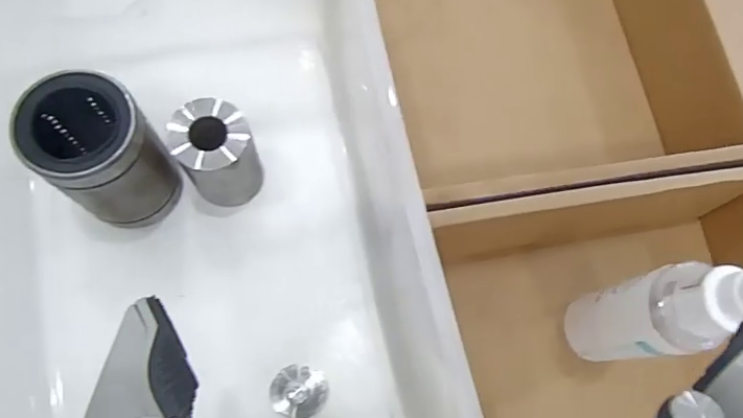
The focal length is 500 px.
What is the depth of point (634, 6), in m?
0.34
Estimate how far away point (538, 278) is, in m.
0.30
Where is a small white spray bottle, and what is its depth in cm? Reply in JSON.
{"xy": [658, 310], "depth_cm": 20.8}
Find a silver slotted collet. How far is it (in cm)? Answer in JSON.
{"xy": [214, 147], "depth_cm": 24.4}
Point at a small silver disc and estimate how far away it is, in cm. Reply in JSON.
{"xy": [300, 391], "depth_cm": 22.1}
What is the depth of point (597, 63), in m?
0.34
